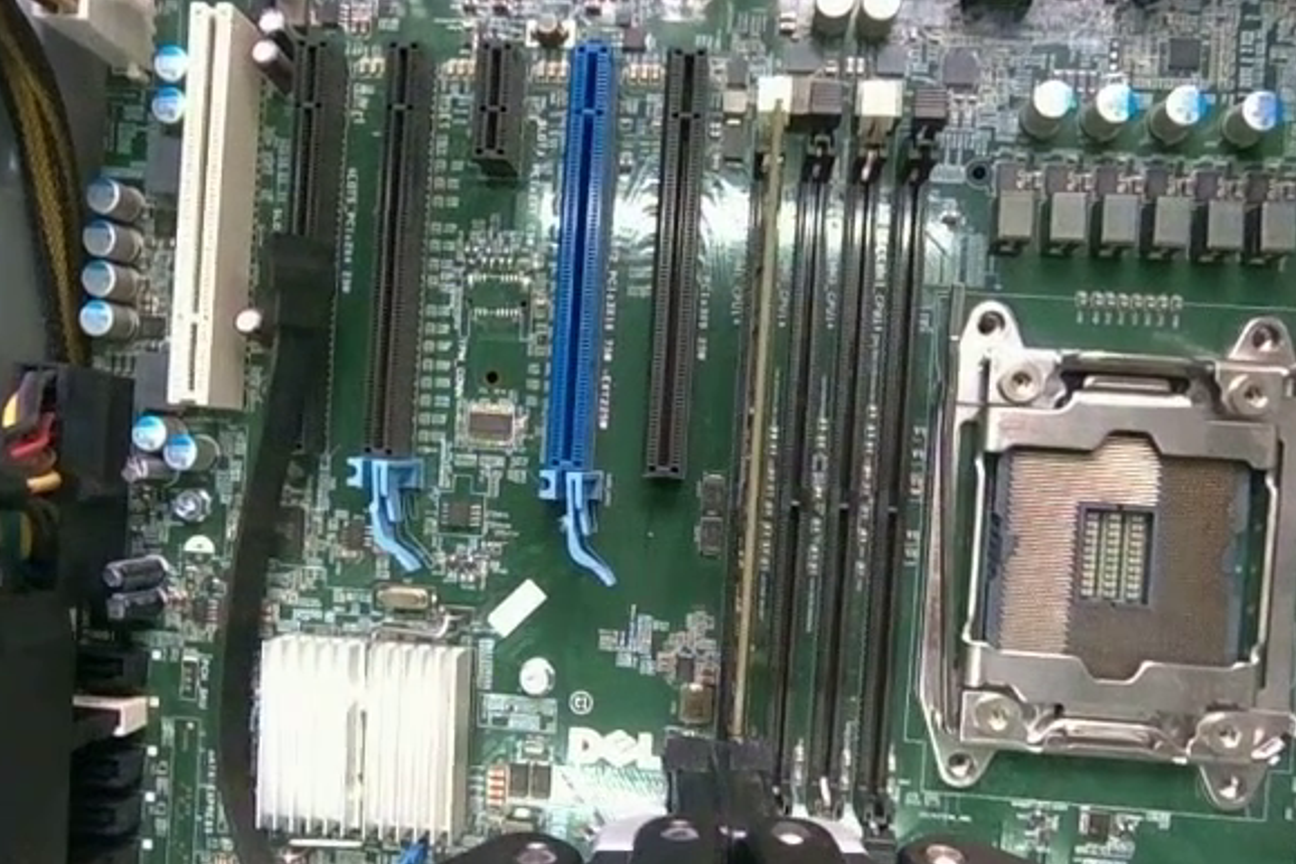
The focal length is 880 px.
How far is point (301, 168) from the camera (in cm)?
19.2
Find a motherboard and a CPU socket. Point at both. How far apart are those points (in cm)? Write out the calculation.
Motherboard: pixel (827, 368), depth ≈ 18.9 cm
CPU socket: pixel (1120, 540), depth ≈ 18.5 cm
Offset across the image ≈ 7.1 cm
Depth offset = 18.9 - 18.5 = 0.4 cm
Straight-line distance = √(offset across the image² + depth offset²) = √(7.1² + 0.4²) = 7.1 cm
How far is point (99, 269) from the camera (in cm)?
19.6
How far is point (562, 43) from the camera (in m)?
0.20
